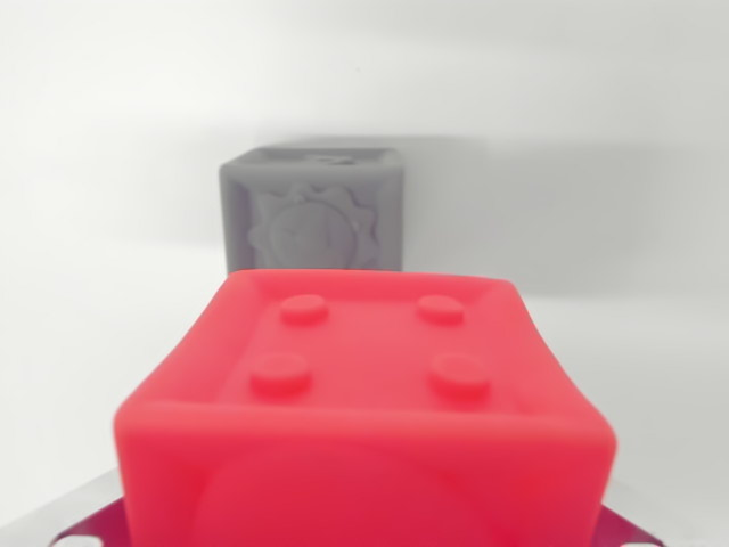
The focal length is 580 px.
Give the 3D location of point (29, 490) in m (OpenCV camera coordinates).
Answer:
(-0.157, 0.098, 0.264)

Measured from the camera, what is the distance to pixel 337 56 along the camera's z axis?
0.686 ft

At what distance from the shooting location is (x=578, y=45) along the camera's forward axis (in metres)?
0.207

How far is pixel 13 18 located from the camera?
0.206 m

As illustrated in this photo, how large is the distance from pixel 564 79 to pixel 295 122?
0.099 metres

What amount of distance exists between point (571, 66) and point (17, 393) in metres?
0.260

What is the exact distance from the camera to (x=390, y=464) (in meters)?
0.071

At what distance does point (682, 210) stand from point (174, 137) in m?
0.196

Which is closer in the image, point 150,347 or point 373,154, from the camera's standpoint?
point 373,154

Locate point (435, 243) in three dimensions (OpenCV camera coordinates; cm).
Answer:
(2.5, -1.3, 22.9)

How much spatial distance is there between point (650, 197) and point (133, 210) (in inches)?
7.87

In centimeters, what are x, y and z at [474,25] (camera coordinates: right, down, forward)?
(3.6, -8.8, 20.6)

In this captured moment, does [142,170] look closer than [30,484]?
Yes

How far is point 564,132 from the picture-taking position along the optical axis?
0.216 m

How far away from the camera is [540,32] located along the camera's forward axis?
206 mm

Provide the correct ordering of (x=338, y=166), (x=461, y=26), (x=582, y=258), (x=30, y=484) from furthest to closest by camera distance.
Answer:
(x=30, y=484)
(x=582, y=258)
(x=461, y=26)
(x=338, y=166)

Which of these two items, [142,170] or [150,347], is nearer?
[142,170]

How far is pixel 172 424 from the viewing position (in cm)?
6.9

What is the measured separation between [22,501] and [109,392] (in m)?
0.074

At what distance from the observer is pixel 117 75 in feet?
0.695

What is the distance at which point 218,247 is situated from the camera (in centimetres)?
23.0

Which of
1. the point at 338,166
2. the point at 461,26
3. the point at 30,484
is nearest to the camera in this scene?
the point at 338,166

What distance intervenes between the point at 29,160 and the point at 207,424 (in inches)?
7.78
